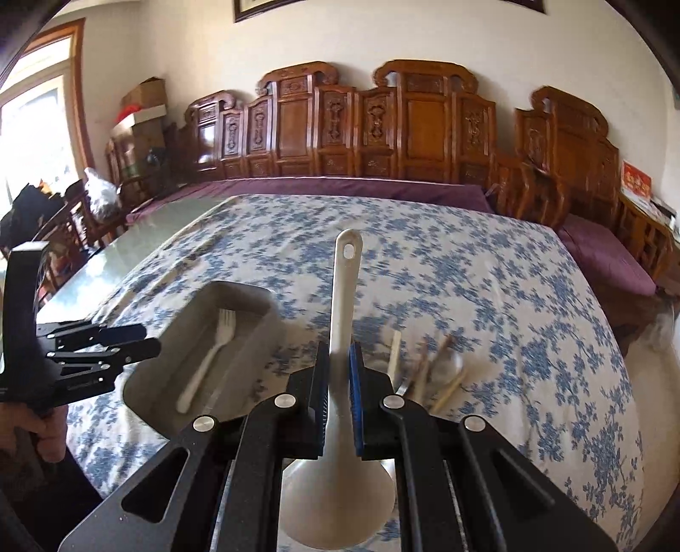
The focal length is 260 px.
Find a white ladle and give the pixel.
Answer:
(344, 297)

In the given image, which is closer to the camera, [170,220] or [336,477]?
[336,477]

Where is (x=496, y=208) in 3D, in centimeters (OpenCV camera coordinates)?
(63.7, -31.5, 88.6)

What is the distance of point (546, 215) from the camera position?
65.3 centimetres

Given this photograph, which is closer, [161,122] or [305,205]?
[305,205]

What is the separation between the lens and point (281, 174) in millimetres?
1398

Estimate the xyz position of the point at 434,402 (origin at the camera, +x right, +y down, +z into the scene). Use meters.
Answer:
(0.098, 0.118, 0.236)

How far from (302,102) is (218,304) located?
132.9 centimetres

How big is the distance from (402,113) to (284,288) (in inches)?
44.76

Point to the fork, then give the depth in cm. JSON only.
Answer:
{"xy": [208, 361], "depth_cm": 28.8}

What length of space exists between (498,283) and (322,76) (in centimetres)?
136.5

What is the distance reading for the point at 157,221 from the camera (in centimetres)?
73.9

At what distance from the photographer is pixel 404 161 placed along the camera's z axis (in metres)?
1.149

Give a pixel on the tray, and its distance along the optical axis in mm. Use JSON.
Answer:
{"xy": [238, 293], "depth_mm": 333}

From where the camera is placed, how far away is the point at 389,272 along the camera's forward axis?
0.410 m

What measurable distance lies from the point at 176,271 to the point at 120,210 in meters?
1.525

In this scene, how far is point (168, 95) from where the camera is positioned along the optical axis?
1.361 metres

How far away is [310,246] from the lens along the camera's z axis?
1.609 ft

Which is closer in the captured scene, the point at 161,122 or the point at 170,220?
the point at 170,220

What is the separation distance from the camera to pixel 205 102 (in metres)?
1.315
